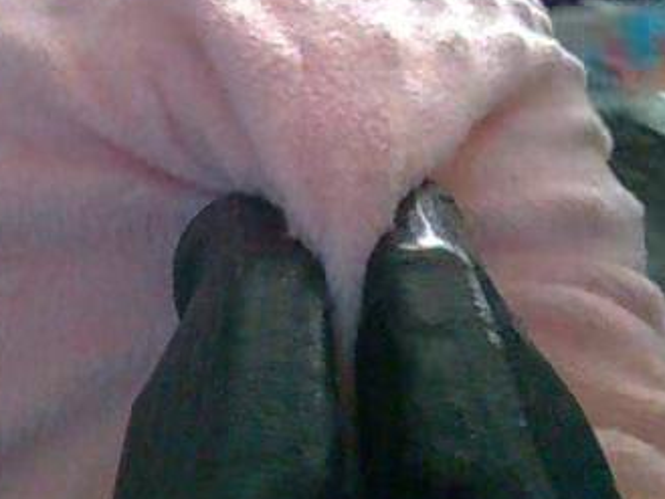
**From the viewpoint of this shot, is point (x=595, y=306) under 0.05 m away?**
no

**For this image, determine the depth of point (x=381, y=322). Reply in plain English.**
Maybe 0.070 m.

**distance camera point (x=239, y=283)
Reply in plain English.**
Roughly 0.069 m.

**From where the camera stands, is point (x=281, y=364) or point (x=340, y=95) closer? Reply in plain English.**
Looks like point (x=281, y=364).

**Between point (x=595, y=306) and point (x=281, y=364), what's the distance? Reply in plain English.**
My estimate is 0.063 m.

